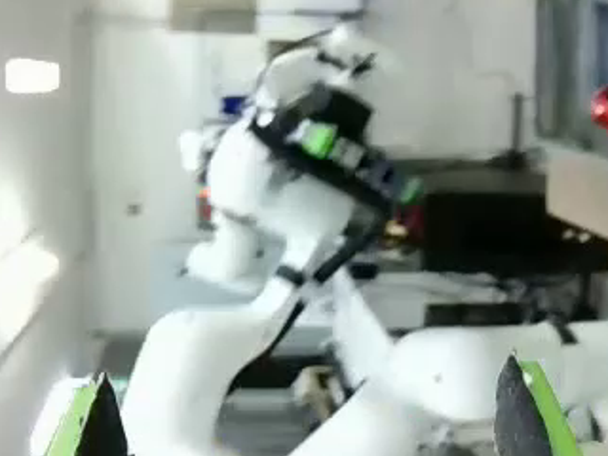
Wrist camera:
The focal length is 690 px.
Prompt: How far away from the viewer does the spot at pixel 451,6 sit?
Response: ~392.6 cm

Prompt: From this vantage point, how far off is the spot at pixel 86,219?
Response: ~595.1 cm

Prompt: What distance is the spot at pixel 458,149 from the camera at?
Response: ~387.5 cm

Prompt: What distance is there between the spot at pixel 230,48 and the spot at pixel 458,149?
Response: ~299.8 cm

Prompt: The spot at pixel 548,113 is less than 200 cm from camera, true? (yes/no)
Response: yes

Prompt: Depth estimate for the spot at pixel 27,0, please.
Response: ~414.9 cm

